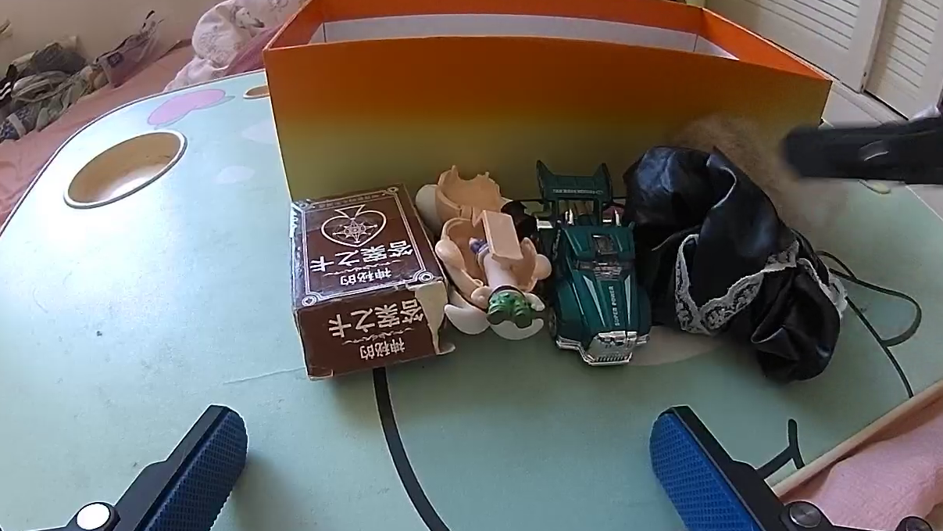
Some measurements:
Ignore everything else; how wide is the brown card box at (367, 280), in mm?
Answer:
The brown card box at (367, 280) is roughly 39 mm across.
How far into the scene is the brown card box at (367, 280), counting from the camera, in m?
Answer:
The distance between the lens and the brown card box at (367, 280) is 0.120 m.
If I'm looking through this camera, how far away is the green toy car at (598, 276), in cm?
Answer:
Measured from the camera, the green toy car at (598, 276) is 12.4 cm away.
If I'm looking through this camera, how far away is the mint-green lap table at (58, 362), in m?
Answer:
The mint-green lap table at (58, 362) lies at roughly 0.125 m from the camera.
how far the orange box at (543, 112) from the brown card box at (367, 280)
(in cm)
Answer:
The distance of the orange box at (543, 112) from the brown card box at (367, 280) is about 8.1 cm.
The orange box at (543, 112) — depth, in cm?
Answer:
Relative to the camera, the orange box at (543, 112) sits at a depth of 15.1 cm.
